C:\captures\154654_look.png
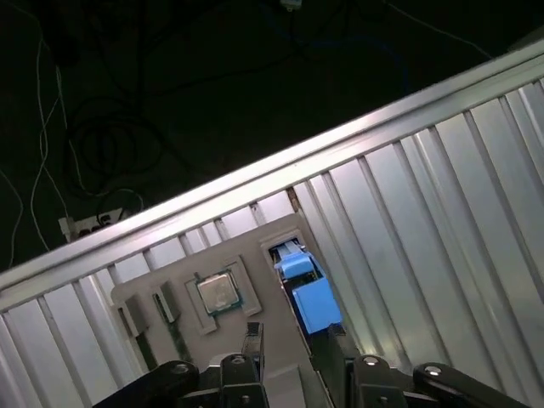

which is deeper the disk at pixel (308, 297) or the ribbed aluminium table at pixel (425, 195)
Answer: The ribbed aluminium table
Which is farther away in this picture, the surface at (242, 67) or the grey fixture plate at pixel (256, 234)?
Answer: The surface at (242, 67)
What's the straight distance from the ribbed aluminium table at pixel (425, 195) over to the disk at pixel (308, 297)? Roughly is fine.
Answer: Approximately 221 mm
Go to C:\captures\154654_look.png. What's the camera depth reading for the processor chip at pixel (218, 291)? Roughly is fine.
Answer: Approximately 323 mm
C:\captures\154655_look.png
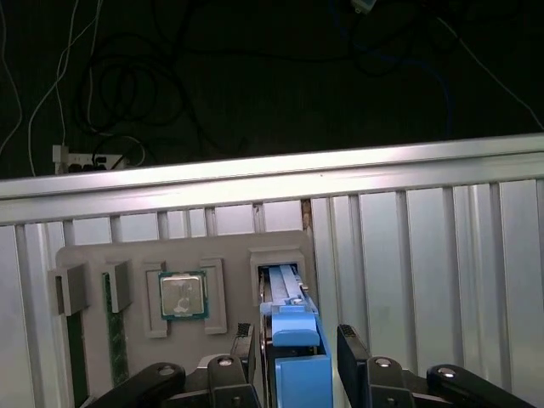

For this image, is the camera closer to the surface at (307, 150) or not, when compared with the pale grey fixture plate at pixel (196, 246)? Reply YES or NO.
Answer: NO
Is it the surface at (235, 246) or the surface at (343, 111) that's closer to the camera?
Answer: The surface at (235, 246)
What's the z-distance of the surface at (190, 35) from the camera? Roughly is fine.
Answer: Approximately 1089 mm
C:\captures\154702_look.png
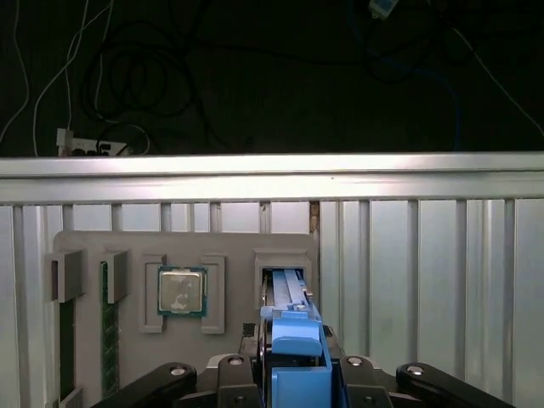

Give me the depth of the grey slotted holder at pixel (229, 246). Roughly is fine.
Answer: Approximately 263 mm
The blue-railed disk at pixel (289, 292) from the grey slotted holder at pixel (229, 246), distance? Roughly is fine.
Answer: Approximately 94 mm
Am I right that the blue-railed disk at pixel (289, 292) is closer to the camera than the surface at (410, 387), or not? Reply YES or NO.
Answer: NO
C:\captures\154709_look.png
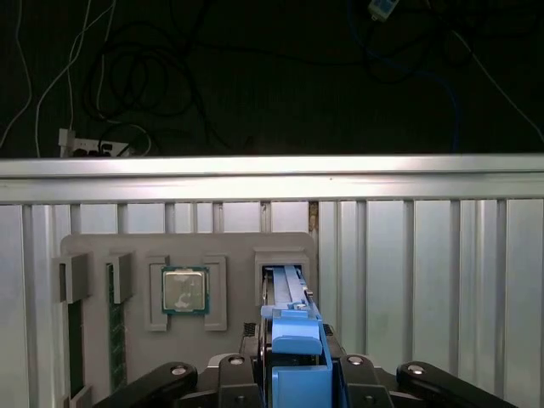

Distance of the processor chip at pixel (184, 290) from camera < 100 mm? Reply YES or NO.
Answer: NO
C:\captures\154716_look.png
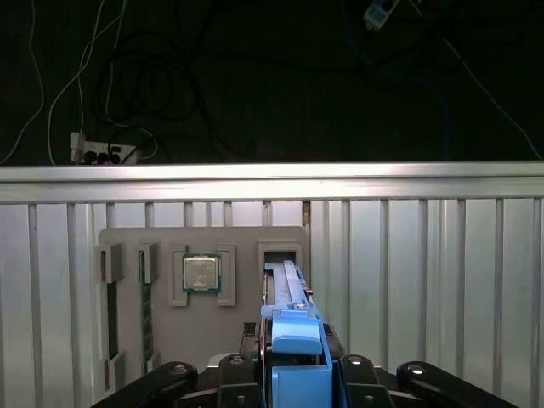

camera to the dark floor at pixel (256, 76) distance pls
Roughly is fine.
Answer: Approximately 1166 mm
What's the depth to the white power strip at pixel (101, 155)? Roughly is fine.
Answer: Approximately 1140 mm
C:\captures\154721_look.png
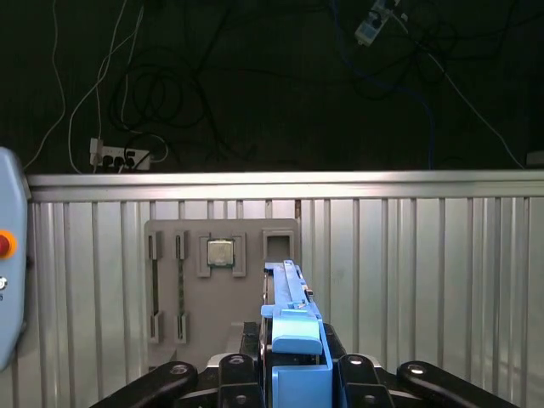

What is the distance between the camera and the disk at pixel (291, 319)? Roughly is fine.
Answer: Approximately 132 mm
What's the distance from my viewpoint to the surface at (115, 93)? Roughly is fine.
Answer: Approximately 1283 mm
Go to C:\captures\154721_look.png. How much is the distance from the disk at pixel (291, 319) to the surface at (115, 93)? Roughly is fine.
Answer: Approximately 1391 mm
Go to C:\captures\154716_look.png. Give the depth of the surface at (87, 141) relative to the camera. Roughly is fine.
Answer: Approximately 1151 mm
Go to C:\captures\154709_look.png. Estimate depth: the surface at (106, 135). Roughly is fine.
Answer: Approximately 1106 mm
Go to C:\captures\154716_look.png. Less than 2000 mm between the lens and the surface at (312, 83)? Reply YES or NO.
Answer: YES
